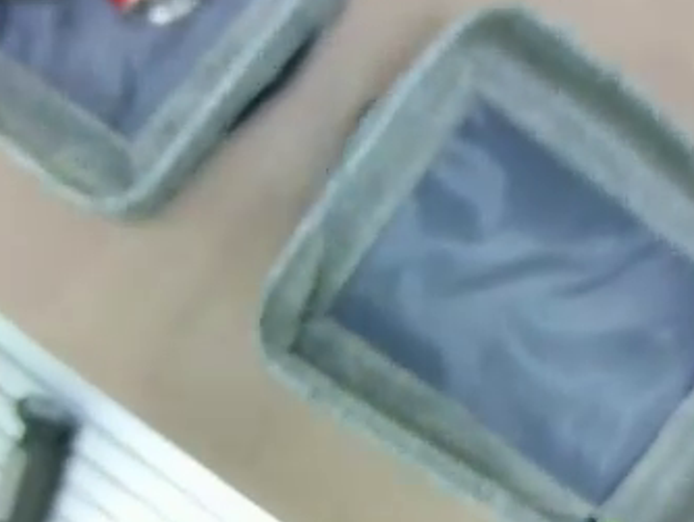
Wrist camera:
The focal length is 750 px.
Q: Compute the depth of point (503, 373) in camera coordinates. I need it in centimetres. Format: JSON
A: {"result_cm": 43.9}
Q: the camera and point (343, 7) less than 78 centimetres apart? Format: JSON
A: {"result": true}
Q: How far is point (518, 69) from me, looking through this camera in centimetres? Format: JSON
A: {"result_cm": 41.6}
Q: In this image, which is closer: point (73, 491) or point (692, 500)? Format: JSON
A: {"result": "point (692, 500)"}
Q: Looking at this photo, what's the depth of point (73, 209) in centimetres? Format: JSON
A: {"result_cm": 44.3}
Q: I want to know how far point (67, 483) is from the camera. I need it in centimetres. Format: JSON
A: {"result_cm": 60.2}
